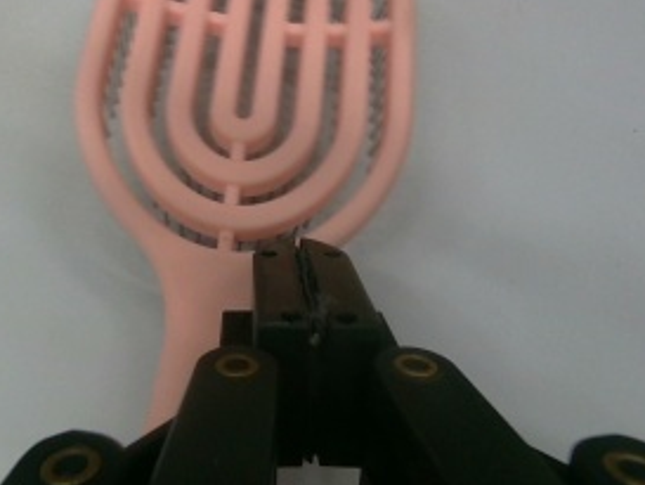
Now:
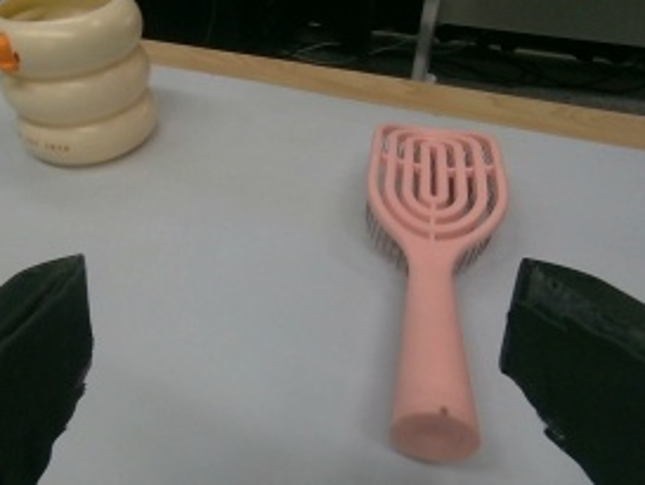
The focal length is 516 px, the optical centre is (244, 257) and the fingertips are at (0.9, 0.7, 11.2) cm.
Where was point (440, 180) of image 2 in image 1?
[264, 70]
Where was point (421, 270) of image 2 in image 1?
[183, 341]
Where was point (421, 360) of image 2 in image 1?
out of view
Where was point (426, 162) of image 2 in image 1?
[241, 7]
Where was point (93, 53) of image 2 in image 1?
out of view
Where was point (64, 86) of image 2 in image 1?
out of view
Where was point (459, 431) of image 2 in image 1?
out of view
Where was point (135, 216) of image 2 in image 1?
out of view
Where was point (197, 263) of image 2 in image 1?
out of view
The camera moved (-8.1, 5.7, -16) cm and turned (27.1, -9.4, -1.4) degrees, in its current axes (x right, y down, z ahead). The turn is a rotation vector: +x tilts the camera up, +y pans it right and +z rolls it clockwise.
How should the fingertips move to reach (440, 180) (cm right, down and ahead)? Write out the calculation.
Match in image 1: (264, 70)
Lens distortion: small
Without the rotation = (264, 70) rotated by (-27.1, 9.4, 1.4) degrees = (350, 323)
Parallax in y = 323 - 180 = 143 px
Pixels from centre = 323 - 257 = 66 px
Depth = (focal length * move down - pixels from centre * move ahead) / parallax = (516 * 5.7 - 66 * (-16)) / 143 = (2941.2 - (-1056)) / 143 = 3997.2 / 143 = 28.0 cm
Right of the camera = (x - centre x) * depth / focal length = (440 - 244) * 28.0 / 516 = 10.6 cm
Down from the camera = (y - centre y) * depth / focal length = (180 - 257) * 28.0 / 516 = -4.2 cm
From the fingertips = (right, down, depth) - fingertips = (10.6, -4.2, 28.0) - (0.9, 0.7, 11.2) = (9.7, -4.9, 16.8) cm
Would the fingertips close on that exact spot? no
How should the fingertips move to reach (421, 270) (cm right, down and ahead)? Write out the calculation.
Match in image 1: (183, 341)
Lens distortion: small
Without the rotation = (183, 341) rotated by (-27.1, 9.4, 1.4) degrees = (260, 634)
Parallax in y = 634 - 270 = 364 px
Pixels from centre = 634 - 257 = 377 px
Depth = (focal length * move down - pixels from centre * move ahead) / parallax = (516 * 5.7 - 377 * (-16)) / 364 = (2941.2 - (-6032)) / 364 = 8973.2 / 364 = 24.7 cm
Right of the camera = (x - centre x) * depth / focal length = (421 - 244) * 24.7 / 516 = 8.5 cm
Down from the camera = (y - centre y) * depth / focal length = (270 - 257) * 24.7 / 516 = 0.6 cm
From the fingertips = (right, down, depth) - fingertips = (8.5, 0.6, 24.7) - (0.9, 0.7, 11.2) = (7.6, -0.1, 13.5) cm
Would the fingertips close on that exact spot? no
